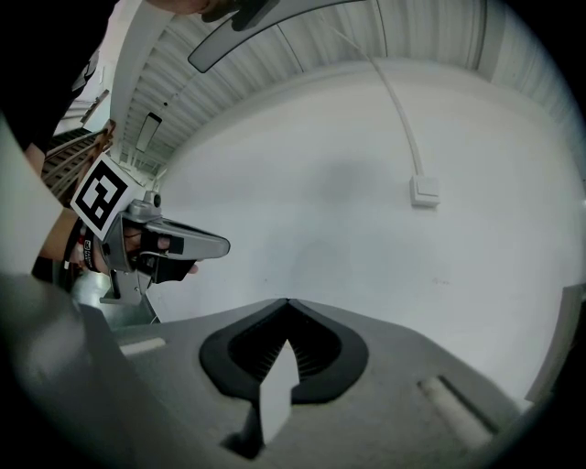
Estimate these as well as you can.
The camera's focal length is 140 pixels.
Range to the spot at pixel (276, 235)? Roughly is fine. 0.54 meters
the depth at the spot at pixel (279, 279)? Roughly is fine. 0.50 meters
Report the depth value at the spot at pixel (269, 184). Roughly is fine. 0.61 meters
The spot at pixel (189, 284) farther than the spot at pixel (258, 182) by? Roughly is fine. 0.13 meters
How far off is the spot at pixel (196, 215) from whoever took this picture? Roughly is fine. 0.87 meters
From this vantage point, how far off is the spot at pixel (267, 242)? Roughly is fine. 0.55 meters
